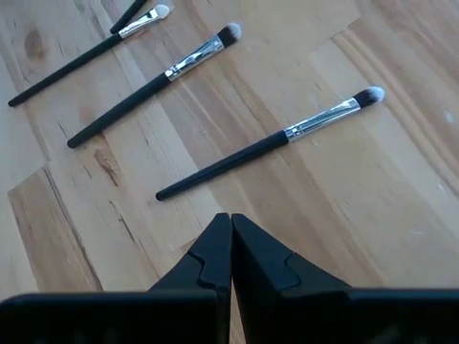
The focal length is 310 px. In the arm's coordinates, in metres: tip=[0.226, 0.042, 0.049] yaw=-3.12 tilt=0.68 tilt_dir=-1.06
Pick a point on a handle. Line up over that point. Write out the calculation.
Handle: at (254, 151)
Spot straight below the gripper: (266, 231)
Error right in the picture ≈ -0.004 m
Error up in the picture ≈ 0.044 m
Picture right, in the arm's axes = (cos(yaw), sin(yaw)) = (cos(-3.12), sin(-3.12)) = (-1.000, -0.022)
Picture up, in the arm's axes = (-sin(yaw), cos(yaw)) = (0.022, -1.000)
Move = error right × picture right + error up × picture up = -0.004 × (-1.000, -0.022) + 0.044 × (0.022, -1.000) = (0.005, -0.044) m
Target = tip + move = (0.226, 0.042) + (0.005, -0.044) = (0.231, -0.002) m
Length of the move = √(0.005² + (-0.044)²) = 0.044 m
Lined up before the move (within 0.02 m)? 0.044 ≥ 0.02, so no
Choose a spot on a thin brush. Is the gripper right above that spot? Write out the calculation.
Thin brush: at (157, 14)
Spot straight below the gripper: (266, 231)
Error right in the picture ≈ -0.068 m
Error up in the picture ≈ 0.149 m
Picture right, in the arm's axes = (cos(yaw), sin(yaw)) = (cos(-3.12), sin(-3.12)) = (-1.000, -0.022)
Picture up, in the arm's axes = (-sin(yaw), cos(yaw)) = (0.022, -1.000)
Move = error right × picture right + error up × picture up = -0.068 × (-1.000, -0.022) + 0.149 × (0.022, -1.000) = (0.071, -0.148) m
Target = tip + move = (0.226, 0.042) + (0.071, -0.148) = (0.297, -0.106) m
Length of the move = √(0.071² + (-0.148)²) = 0.164 m
Lined up (within 0.02 m)? 0.164 ≥ 0.02, so no
